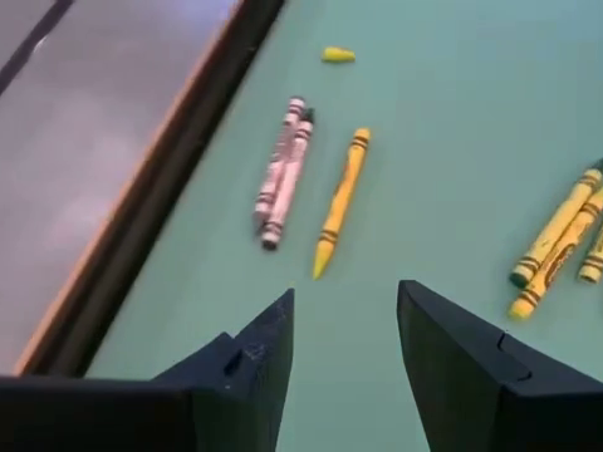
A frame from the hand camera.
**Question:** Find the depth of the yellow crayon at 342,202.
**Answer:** Maybe 22.2 centimetres.

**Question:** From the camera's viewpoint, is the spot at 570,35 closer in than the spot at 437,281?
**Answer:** No

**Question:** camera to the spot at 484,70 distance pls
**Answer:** I'd estimate 26.0 centimetres.

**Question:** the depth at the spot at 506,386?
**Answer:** It's roughly 5.7 centimetres from the lens.

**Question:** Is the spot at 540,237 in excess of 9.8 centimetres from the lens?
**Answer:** Yes

